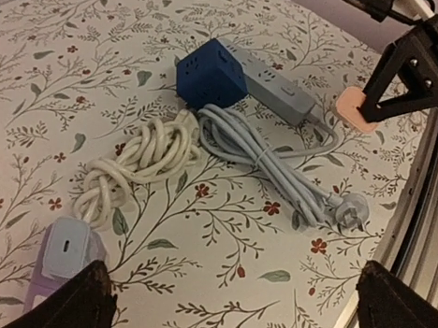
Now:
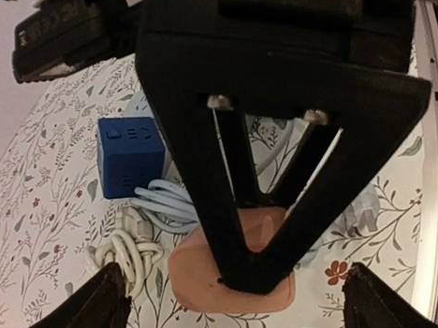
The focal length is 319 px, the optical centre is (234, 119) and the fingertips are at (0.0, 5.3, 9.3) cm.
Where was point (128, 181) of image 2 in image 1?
[205, 95]
